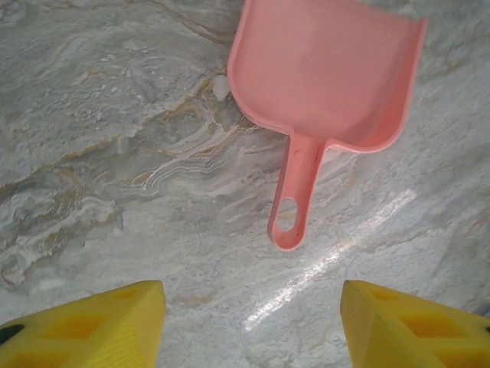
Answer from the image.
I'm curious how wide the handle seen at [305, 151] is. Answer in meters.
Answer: 0.025 meters
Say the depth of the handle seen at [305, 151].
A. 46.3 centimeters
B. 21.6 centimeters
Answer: B
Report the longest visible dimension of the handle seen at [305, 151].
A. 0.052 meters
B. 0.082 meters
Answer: B
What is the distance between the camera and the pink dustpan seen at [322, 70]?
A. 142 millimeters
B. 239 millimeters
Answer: B
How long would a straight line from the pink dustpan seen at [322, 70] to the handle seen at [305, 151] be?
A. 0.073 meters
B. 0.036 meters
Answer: A
